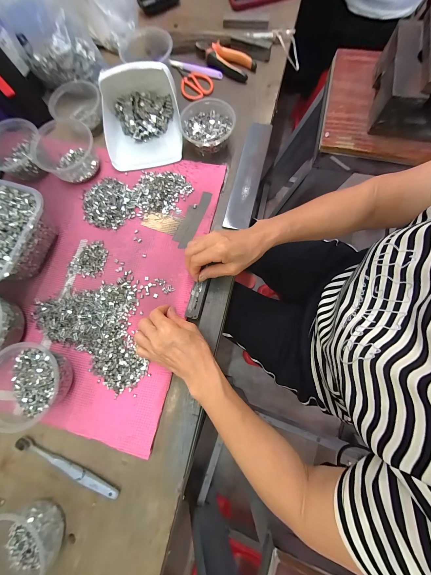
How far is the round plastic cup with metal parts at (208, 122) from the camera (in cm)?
43.2
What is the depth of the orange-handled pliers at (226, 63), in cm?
49.6
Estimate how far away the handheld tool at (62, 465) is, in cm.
33.0
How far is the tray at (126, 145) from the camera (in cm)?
42.6
